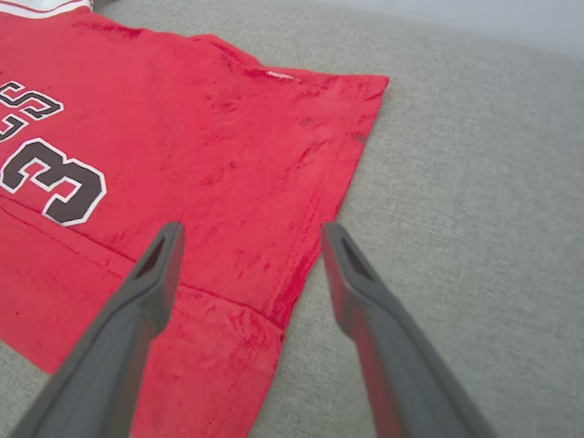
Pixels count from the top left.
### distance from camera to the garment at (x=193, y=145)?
Around 231 millimeters.

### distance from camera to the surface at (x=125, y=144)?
Around 229 millimeters.

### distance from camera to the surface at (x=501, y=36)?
Around 469 millimeters.

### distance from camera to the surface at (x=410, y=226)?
Around 215 millimeters.

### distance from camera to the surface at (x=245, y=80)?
Around 257 millimeters.

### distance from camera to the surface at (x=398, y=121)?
Around 251 millimeters.

